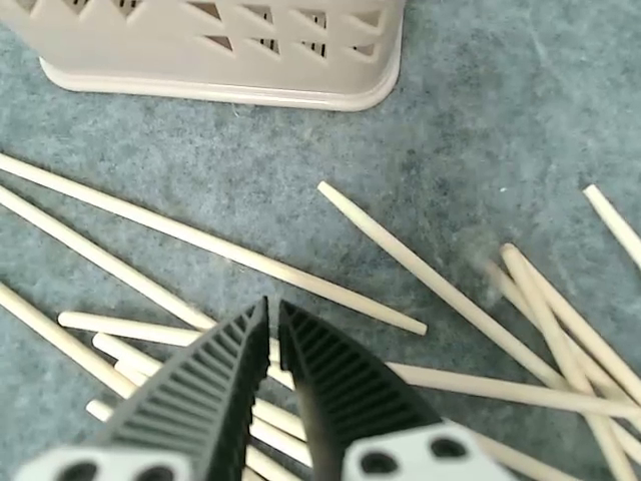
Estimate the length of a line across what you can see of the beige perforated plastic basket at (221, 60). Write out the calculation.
Real size: about 13.4 cm
Opposite edges: (39, 55), (400, 55)
Size in the image = 400 - 39 = 361 px
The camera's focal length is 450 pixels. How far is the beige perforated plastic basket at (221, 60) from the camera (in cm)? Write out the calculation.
Distance from the camera = focal length * real size / size in the image = 450 * 13.4 / 361 = 16.7 cm
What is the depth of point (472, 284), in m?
0.163
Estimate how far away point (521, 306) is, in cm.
15.9
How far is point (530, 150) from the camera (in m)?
0.171
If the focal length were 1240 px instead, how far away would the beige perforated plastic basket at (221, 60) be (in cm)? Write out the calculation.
Distance from the camera = focal length * real size / size in the image = 1240 * 13.4 / 361 = 46.0 cm
